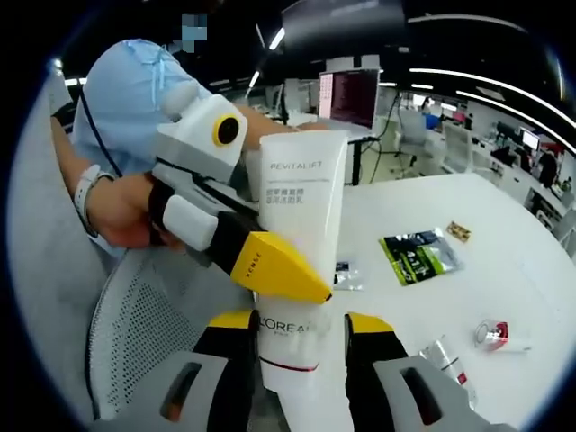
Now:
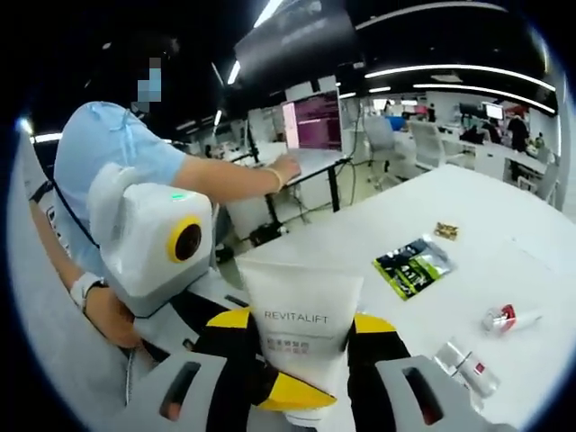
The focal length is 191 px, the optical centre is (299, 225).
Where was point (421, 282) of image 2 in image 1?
[424, 272]
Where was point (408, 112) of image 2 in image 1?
[445, 116]
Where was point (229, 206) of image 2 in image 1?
[249, 166]
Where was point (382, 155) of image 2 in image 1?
[411, 149]
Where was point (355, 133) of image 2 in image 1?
[387, 121]
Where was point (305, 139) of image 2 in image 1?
[337, 111]
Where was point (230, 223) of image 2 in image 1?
[247, 183]
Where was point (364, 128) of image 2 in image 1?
[398, 118]
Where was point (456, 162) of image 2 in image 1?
[482, 174]
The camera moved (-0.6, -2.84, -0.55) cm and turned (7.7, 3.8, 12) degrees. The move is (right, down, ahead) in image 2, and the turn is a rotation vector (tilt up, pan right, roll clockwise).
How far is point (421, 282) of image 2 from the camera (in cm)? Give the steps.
Same point in image 1: (424, 272)
Lens distortion: too large to triangulate
Depth ≈ 27.7 cm
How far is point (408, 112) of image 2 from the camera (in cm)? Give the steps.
Same point in image 1: (445, 116)
Lens distortion: too large to triangulate
Depth ≈ 393.2 cm
